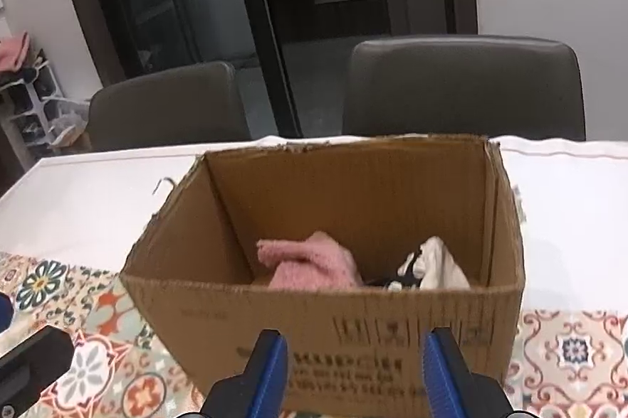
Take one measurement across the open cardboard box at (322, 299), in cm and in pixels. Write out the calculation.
Physical size ≈ 20.2 cm
Edge pixels: (317, 143), (326, 415)
Size in the image = √((326 − 317)² + (415 − 143)²) = 272 px
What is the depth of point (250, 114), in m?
1.76
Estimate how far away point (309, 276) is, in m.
0.32
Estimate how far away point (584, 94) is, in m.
1.26
